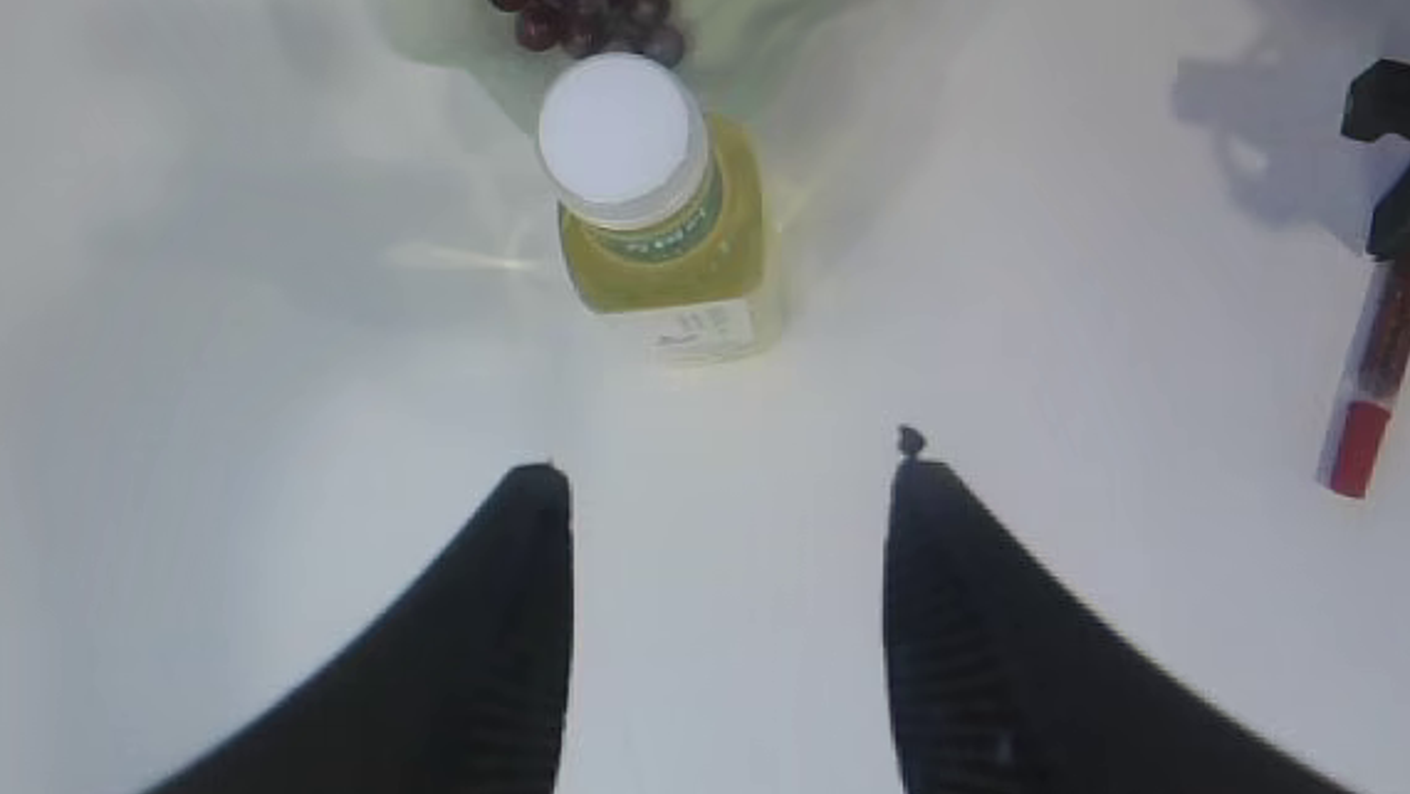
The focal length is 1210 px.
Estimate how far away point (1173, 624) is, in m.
0.435
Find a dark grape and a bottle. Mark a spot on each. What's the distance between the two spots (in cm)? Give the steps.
Dark grape: pixel (540, 25), depth ~ 48.9 cm
Bottle: pixel (666, 241), depth ~ 31.9 cm
Offset across the image ~ 10.2 cm
Depth offset = 48.9 - 31.9 = 17.0 cm
Total distance = sqrt(offset across the image**2 + depth offset**2) = sqrt(10.2**2 + 17.0**2) = 19.8 cm
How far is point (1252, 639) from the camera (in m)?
0.431
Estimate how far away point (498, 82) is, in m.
0.499
